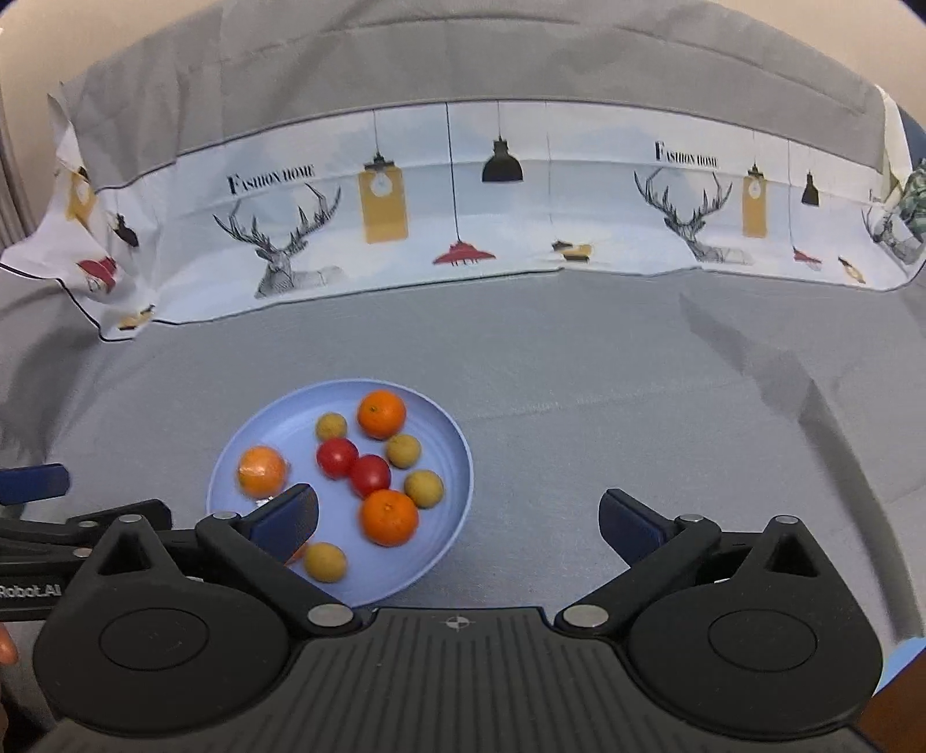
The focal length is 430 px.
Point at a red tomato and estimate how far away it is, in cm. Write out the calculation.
Pixel: (335, 456)
Opposite edges: (325, 475), (346, 439)
Size in the image = √((346 - 325)² + (475 - 439)²) = 42 px
Real size ≈ 3.1 cm
Depth = focal length × real size / size in the image = 430 × 3.1 / 42 = 31.7 cm
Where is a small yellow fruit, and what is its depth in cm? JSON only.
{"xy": [333, 424], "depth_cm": 33.7}
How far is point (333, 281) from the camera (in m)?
0.523
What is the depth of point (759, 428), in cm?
33.2
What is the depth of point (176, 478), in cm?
31.8
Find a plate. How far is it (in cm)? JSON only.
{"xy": [377, 571], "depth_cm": 26.3}
